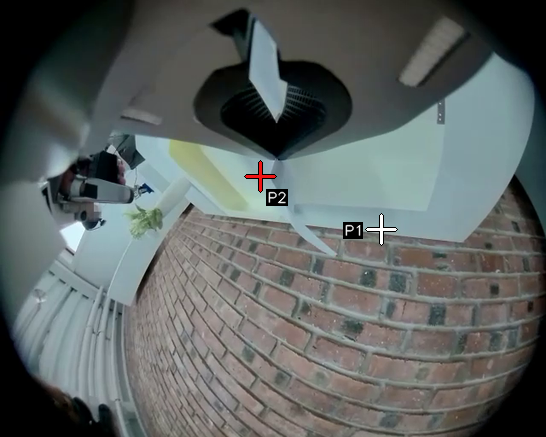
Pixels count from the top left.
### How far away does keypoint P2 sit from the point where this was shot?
About 29.7 cm

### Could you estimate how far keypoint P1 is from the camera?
About 25.5 cm

